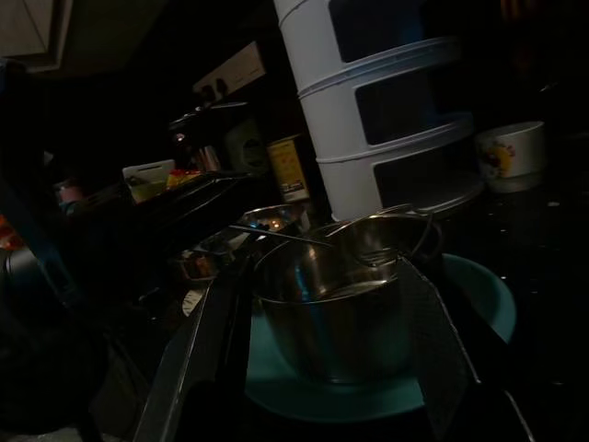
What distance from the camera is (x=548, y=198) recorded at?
450mm

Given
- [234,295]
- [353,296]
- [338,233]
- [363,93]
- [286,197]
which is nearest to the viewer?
[234,295]

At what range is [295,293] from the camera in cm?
28.9

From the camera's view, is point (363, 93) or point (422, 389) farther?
point (363, 93)

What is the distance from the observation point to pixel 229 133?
0.802 m

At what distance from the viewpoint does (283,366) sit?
264 mm

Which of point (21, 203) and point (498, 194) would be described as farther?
point (498, 194)

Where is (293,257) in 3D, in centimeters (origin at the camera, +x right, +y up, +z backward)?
(0.0, -3.8, -29.7)

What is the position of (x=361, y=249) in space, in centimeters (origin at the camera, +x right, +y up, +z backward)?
(5.5, -3.3, -30.3)

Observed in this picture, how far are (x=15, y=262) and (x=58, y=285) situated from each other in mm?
25

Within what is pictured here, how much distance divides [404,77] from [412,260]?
0.417 meters

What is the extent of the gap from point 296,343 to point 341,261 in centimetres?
9.9

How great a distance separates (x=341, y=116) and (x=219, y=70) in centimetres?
64.1

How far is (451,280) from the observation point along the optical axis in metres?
0.088

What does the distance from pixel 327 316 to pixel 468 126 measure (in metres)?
0.389

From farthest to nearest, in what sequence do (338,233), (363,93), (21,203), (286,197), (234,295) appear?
(286,197) → (363,93) → (338,233) → (21,203) → (234,295)

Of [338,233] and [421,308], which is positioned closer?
[421,308]

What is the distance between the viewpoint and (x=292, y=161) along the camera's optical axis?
83.7cm

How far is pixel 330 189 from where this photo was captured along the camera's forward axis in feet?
1.846

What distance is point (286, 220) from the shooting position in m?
0.449

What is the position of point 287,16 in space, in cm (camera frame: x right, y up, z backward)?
(-0.8, 25.0, -48.9)

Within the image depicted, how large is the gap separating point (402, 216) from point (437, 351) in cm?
21.1

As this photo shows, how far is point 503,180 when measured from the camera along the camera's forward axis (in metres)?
0.505
